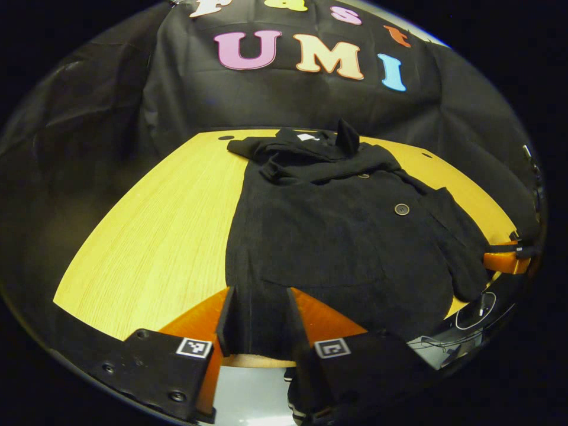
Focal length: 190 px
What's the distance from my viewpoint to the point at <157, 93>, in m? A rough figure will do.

It's roughly 0.53 m from the lens.

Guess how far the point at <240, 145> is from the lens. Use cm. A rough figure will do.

It's about 36 cm away.

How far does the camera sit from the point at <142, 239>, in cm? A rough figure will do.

I'd estimate 17 cm.

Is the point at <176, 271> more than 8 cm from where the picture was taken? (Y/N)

Y

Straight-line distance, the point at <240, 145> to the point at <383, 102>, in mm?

I get 835 mm.

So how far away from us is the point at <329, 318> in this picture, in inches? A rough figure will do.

I'd say 4 in.

